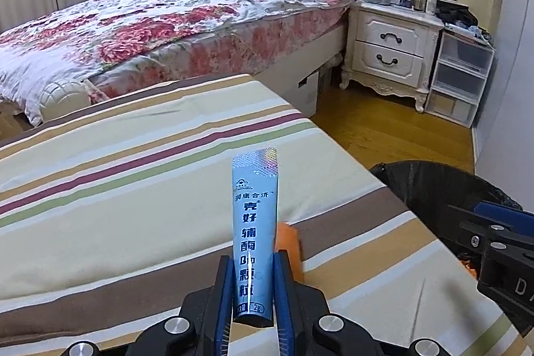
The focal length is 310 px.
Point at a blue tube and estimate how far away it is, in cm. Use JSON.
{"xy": [253, 237], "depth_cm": 12.1}
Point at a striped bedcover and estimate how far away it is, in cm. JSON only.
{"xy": [54, 212], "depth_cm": 22.6}
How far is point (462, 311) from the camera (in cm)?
15.5
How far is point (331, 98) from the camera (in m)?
1.723
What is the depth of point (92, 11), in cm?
110.4
